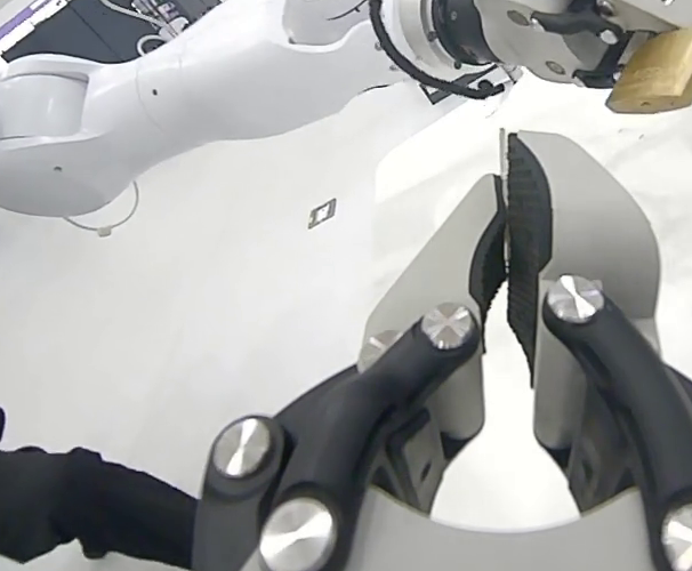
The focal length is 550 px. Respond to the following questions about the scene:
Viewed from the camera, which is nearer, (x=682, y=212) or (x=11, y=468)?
(x=682, y=212)

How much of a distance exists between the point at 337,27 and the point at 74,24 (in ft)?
15.577

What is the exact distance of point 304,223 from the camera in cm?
243.1

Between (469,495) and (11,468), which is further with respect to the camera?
(11,468)

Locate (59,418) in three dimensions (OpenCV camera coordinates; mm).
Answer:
(-1131, 519, 2617)

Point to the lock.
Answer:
(666, 67)

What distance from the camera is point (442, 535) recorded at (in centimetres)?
6.6

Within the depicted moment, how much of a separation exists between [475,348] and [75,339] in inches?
128.67

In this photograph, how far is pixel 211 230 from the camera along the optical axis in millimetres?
2988

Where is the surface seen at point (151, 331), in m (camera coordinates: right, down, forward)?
(-0.802, 0.179, 2.634)

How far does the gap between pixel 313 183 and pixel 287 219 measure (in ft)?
0.760

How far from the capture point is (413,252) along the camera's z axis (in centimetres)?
47.1

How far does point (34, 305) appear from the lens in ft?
12.210

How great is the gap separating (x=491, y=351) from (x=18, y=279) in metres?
4.458

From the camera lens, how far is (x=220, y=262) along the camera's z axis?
2.668 metres

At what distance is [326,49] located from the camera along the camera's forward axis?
34.6 cm

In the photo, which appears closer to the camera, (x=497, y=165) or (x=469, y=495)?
(x=469, y=495)

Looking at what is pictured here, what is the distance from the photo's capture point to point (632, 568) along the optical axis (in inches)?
2.27
